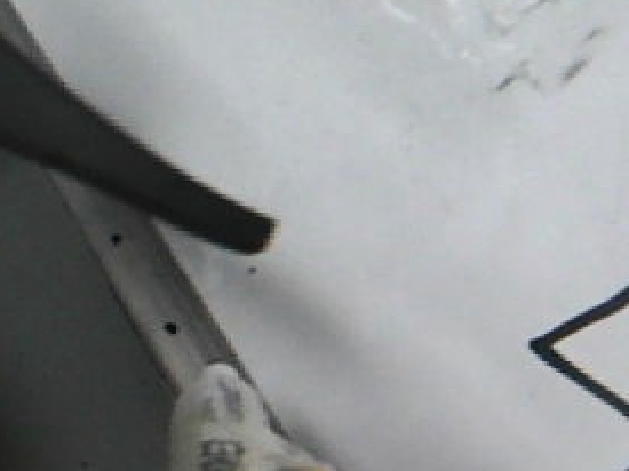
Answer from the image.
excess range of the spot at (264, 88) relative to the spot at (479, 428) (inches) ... 1.4
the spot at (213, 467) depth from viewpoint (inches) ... 4.7
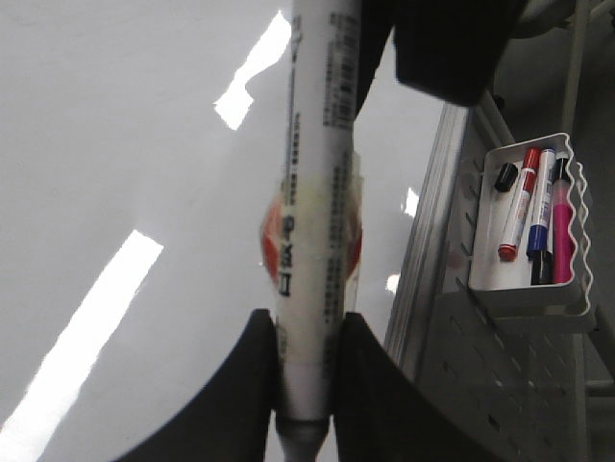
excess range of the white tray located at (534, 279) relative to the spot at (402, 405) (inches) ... 13.3
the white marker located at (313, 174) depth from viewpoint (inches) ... 3.8
